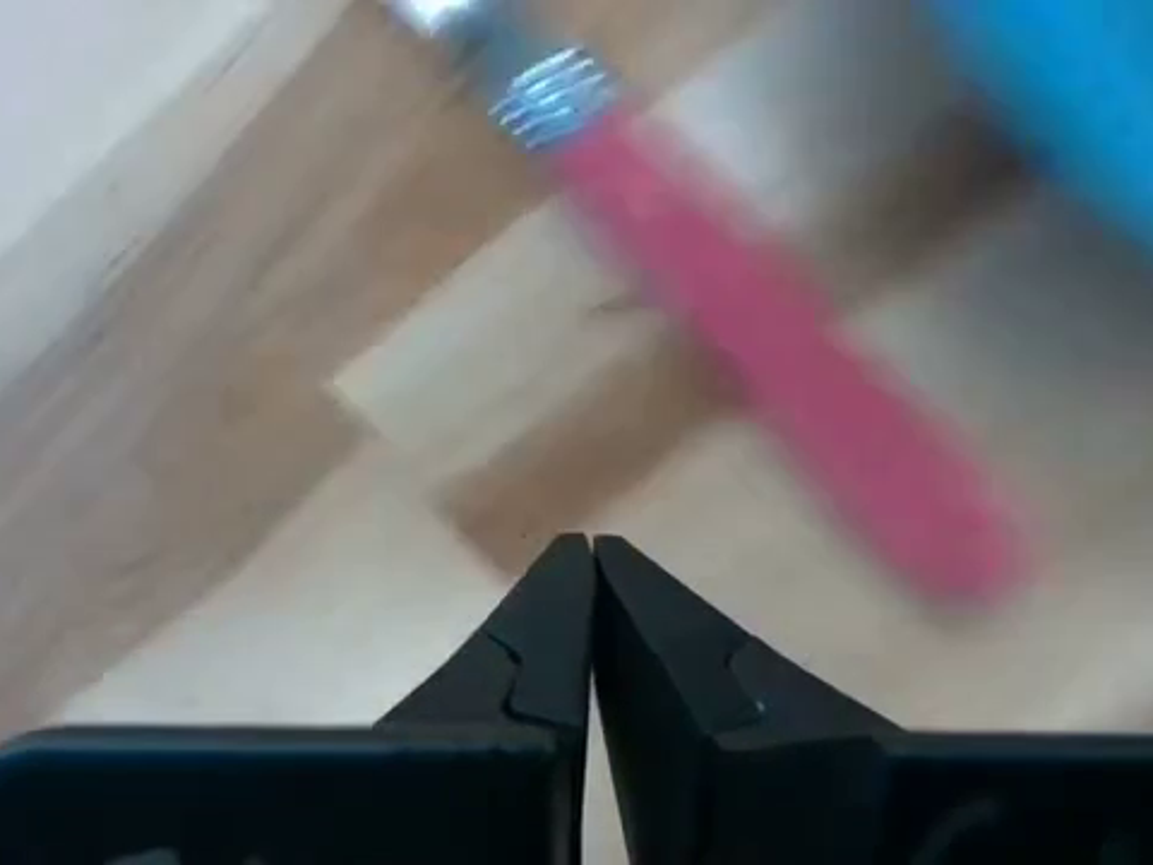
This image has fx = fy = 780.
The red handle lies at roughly 5 inches from the camera.
